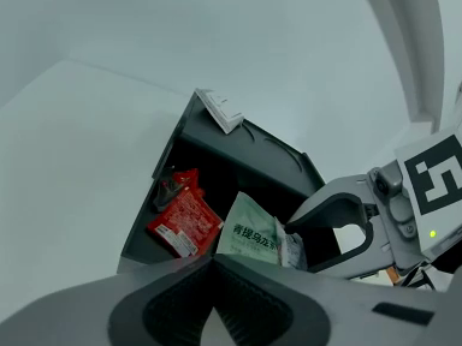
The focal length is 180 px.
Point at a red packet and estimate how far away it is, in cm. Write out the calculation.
Location: (190, 226)
Edge pixels: (168, 205), (211, 246)
Apparent size = √((211 - 168)² + (246 - 205)²) = 59 px
Real size ≈ 6.1 cm
Distance = focal length × real size / apparent size = 180 × 6.1 / 59 = 18.6 cm
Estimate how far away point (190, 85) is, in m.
0.454
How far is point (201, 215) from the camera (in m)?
0.193
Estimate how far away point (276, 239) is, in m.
0.211
